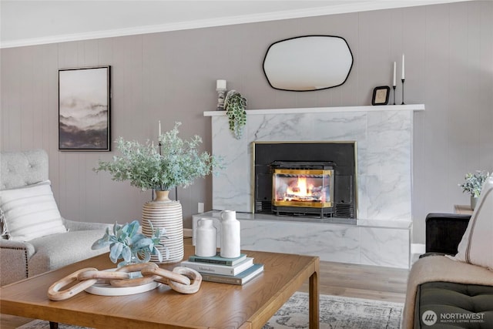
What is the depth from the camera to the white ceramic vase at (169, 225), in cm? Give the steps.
Edges: (162, 190), (164, 263)
Physical span parallel to the image plane ~ 34.5 cm
Apparent span = sqrt((164 - 162)**2 + (263 - 190)**2) = 73 px
Focal length ~ 480 px
Depth = focal length * physical span / apparent span = 480 * 34.5 / 73 = 226.8 cm
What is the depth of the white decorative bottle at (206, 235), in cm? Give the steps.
Edges: (205, 217), (205, 257)
Physical span parallel to the image plane ~ 17.0 cm
Apparent span = 257 - 217 = 40 px
Depth = focal length * physical span / apparent span = 480 * 17.0 / 40 = 204.0 cm
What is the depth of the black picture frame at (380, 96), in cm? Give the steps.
Edges: (380, 85), (380, 105)
Physical span parallel to the image plane ~ 19.1 cm
Apparent span = 105 - 85 = 20 px
Depth = focal length * physical span / apparent span = 480 * 19.1 / 20 = 458.4 cm
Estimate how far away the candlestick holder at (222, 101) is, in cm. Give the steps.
Edges: (221, 89), (221, 110)
Physical span parallel to the image plane ~ 22.9 cm
Apparent span = 110 - 89 = 21 px
Depth = focal length * physical span / apparent span = 480 * 22.9 / 21 = 523.4 cm
